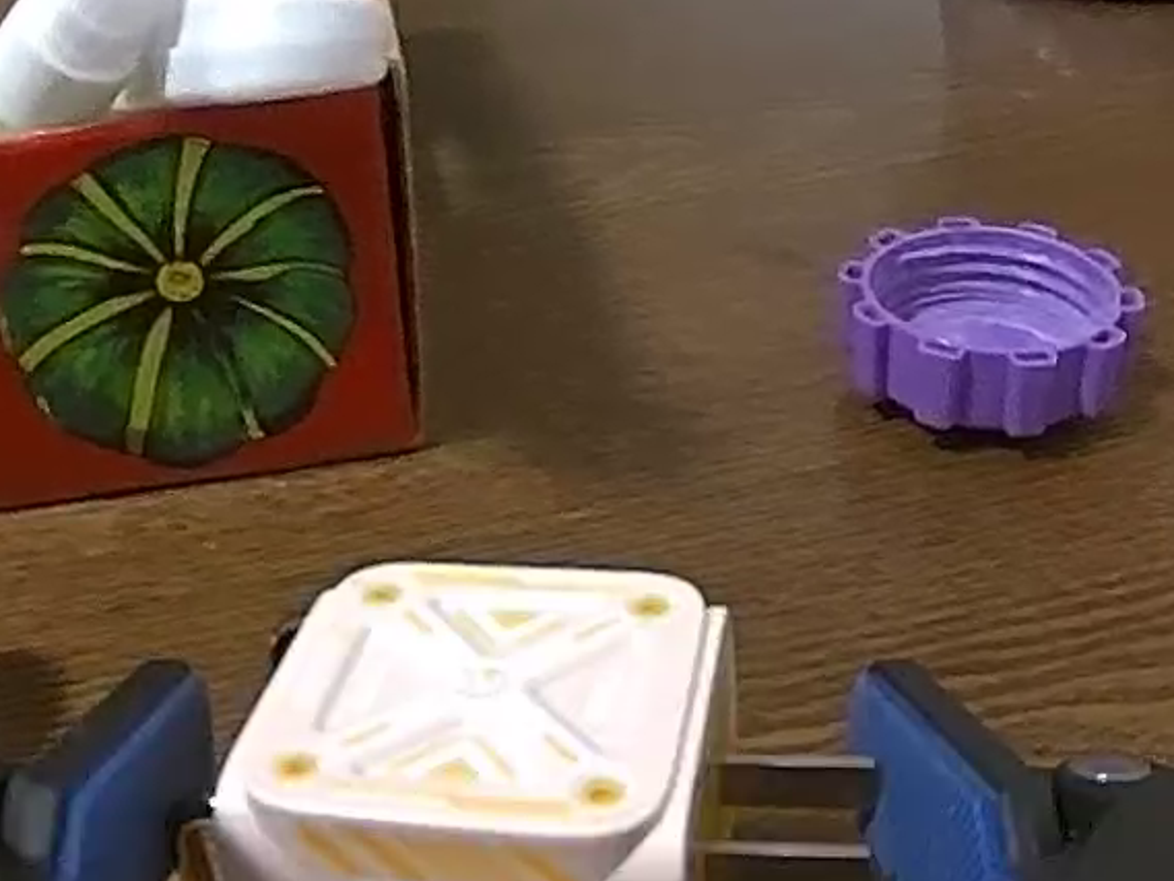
> Is the white charger plug to the left or right of the purple cap at (989, 322) in the image?
left
> Which vertical direction in the image is the purple cap at (989, 322) from the white charger plug? Answer up or down.
up
> Is the width of the purple cap at (989, 322) smaller than 25 millimeters?
no
> Using the purple cap at (989, 322) as the baseline, is the white charger plug farther from the camera or closer to it?
closer
